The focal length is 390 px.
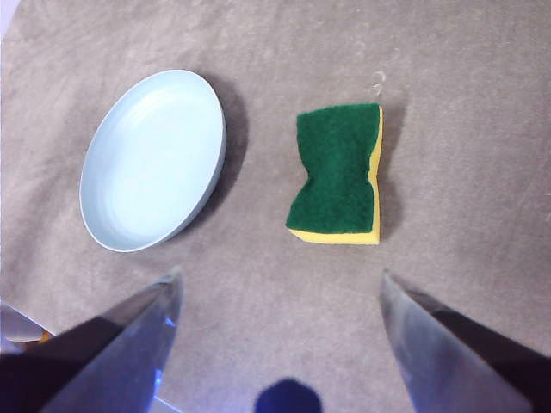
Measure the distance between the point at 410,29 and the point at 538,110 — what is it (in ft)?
0.404

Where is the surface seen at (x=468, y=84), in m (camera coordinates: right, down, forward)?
(0.137, -0.089, 0.287)

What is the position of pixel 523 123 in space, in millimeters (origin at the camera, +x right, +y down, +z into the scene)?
(162, -55, 261)

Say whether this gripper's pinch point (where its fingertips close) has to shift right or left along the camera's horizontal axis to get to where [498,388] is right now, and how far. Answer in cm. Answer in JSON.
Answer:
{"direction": "right", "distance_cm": 3.1}

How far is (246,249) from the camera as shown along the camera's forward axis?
34.3 centimetres

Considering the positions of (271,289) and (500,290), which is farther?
(271,289)

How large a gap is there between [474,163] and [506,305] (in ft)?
0.316

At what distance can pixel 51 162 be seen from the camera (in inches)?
21.34

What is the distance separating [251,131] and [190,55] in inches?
5.92

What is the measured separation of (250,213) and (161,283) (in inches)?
9.92

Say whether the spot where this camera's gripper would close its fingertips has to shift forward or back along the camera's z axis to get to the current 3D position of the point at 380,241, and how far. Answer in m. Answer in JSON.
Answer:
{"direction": "forward", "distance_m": 0.153}

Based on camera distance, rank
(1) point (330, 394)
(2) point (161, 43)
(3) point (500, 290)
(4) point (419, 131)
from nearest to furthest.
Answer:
(1) point (330, 394), (3) point (500, 290), (4) point (419, 131), (2) point (161, 43)

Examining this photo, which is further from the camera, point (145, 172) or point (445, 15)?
point (145, 172)

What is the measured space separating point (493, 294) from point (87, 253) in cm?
41.2

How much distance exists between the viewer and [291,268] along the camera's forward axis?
1.037 feet

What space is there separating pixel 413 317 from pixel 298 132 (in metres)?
0.235

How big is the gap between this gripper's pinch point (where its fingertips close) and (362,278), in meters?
0.165

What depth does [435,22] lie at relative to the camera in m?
0.314

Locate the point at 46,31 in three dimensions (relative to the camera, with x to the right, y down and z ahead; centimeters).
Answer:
(-40.9, -30.2, 67.3)

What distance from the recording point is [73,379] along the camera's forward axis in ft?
0.184

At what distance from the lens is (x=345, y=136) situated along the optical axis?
0.953 ft

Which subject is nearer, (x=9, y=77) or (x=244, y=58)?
(x=244, y=58)

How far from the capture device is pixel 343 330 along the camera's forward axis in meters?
0.090

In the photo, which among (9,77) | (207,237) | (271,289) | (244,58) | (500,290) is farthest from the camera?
(9,77)

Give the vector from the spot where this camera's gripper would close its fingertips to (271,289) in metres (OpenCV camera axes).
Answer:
(-0.009, 0.043, 0.185)

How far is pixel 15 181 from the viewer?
1.901ft

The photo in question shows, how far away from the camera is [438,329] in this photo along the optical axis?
0.078 m
